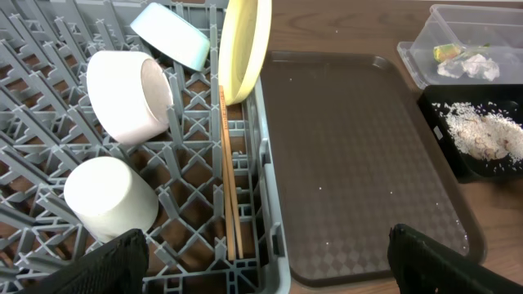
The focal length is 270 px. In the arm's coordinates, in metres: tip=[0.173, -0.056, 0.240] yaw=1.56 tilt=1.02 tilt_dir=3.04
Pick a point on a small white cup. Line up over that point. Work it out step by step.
Small white cup: pixel (111, 199)
Where the gripper would land: (228, 290)
Gap right in the image ≈ -0.115 m
Gap up in the image ≈ 0.064 m
Image right, in the arm's axes = (cos(yaw), sin(yaw)) = (cos(1.56), sin(1.56)) = (0.011, 1.000)
Image up, in the arm's axes = (-sin(yaw), cos(yaw)) = (-1.000, 0.011)
Move = gap right · image right + gap up · image up = -0.115 · (0.011, 1.000) + 0.064 · (-1.000, 0.011) = (-0.065, -0.114) m
Target = tip + move = (0.173, -0.056) + (-0.065, -0.114) = (0.108, -0.170) m
Distance to move = √((-0.065)² + (-0.114)²) = 0.131 m
Lined up already (within 0.02 m)? 0.131 ≥ 0.02, so no
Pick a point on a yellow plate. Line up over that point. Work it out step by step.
Yellow plate: pixel (246, 31)
Where the gripper would land: (228, 290)
Gap right in the image ≈ -0.006 m, after correcting for the viewing angle (in raw pixels, the point is right of the landing spot)
Gap up in the image ≈ 0.344 m
Image right, in the arm's axes = (cos(yaw), sin(yaw)) = (cos(1.56), sin(1.56)) = (0.011, 1.000)
Image up, in the arm's axes = (-sin(yaw), cos(yaw)) = (-1.000, 0.011)
Move = gap right · image right + gap up · image up = -0.006 · (0.011, 1.000) + 0.344 · (-1.000, 0.011) = (-0.344, -0.002) m
Target = tip + move = (0.173, -0.056) + (-0.344, -0.002) = (-0.171, -0.058) m
Distance to move = √((-0.344)² + (-0.002)²) = 0.344 m
Lined up already (within 0.02 m)? 0.344 ≥ 0.02, so no
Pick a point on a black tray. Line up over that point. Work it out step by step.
Black tray: pixel (365, 180)
Where the gripper would land: (228, 290)
Gap right in the image ≈ 0.195 m
Gap up in the image ≈ 0.153 m
Image right, in the arm's axes = (cos(yaw), sin(yaw)) = (cos(1.56), sin(1.56)) = (0.011, 1.000)
Image up, in the arm's axes = (-sin(yaw), cos(yaw)) = (-1.000, 0.011)
Move = gap right · image right + gap up · image up = 0.195 · (0.011, 1.000) + 0.153 · (-1.000, 0.011) = (-0.151, 0.197) m
Target = tip + move = (0.173, -0.056) + (-0.151, 0.197) = (0.022, 0.141) m
Distance to move = √((-0.151)² + 0.197²) = 0.248 m
Lined up already (within 0.02 m)? 0.248 ≥ 0.02, so no
